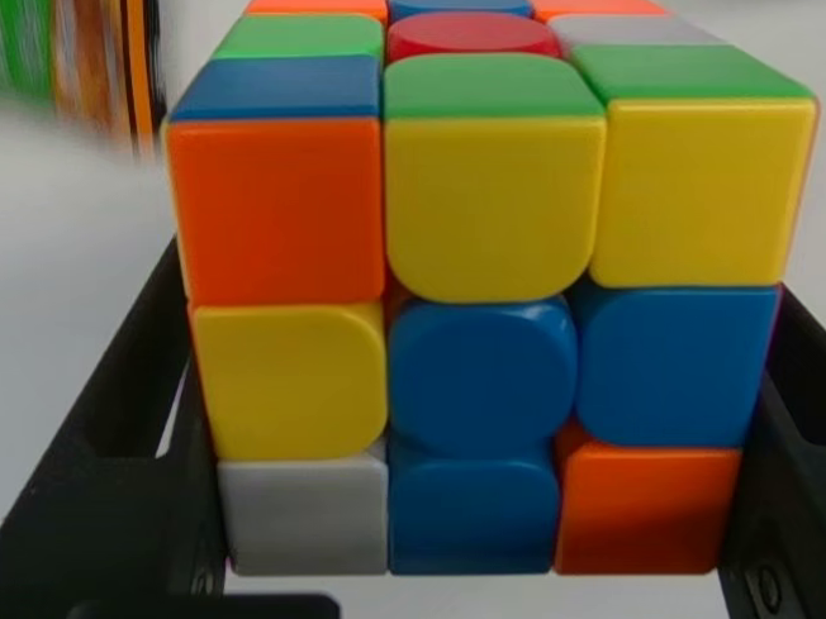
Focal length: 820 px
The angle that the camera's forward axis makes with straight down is 11 degrees.
